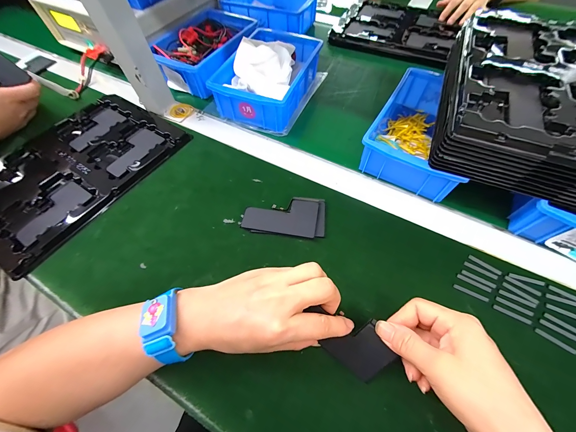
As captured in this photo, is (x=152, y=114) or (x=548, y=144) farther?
(x=152, y=114)

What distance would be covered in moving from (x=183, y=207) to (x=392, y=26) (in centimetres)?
59.8

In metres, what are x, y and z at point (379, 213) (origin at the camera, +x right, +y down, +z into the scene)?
(0.124, -0.003, 0.334)

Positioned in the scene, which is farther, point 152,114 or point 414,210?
point 152,114

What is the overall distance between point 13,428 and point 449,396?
13.20 inches

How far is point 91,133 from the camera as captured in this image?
404 millimetres

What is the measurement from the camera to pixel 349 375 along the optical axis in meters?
0.237

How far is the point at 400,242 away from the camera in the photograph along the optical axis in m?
0.309

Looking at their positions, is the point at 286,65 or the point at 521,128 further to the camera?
the point at 286,65

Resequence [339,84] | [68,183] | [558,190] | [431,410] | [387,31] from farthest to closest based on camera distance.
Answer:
[387,31], [339,84], [68,183], [558,190], [431,410]

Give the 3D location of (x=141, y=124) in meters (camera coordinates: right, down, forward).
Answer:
(-0.247, -0.154, 0.417)

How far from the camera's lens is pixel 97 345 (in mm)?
207

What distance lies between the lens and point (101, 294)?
0.290m

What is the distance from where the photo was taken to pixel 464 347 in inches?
7.08

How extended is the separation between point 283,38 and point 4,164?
0.515m

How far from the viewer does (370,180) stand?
0.367m

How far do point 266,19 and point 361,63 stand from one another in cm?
22.2

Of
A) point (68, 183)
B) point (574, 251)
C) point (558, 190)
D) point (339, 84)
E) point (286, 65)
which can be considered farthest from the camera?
point (339, 84)

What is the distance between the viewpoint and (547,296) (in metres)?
0.272

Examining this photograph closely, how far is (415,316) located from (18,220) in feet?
1.645

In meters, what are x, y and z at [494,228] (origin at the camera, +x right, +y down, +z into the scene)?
(0.269, 0.017, 0.322)

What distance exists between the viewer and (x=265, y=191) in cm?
35.7

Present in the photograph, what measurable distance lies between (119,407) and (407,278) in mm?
1050
